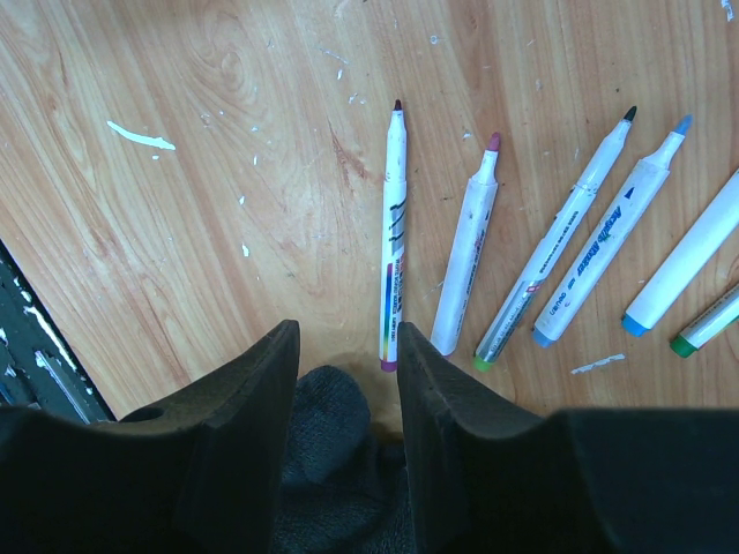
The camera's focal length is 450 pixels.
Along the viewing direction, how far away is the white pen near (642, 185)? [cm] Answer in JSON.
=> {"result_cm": 17.9}
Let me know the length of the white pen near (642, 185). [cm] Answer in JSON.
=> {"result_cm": 11.1}
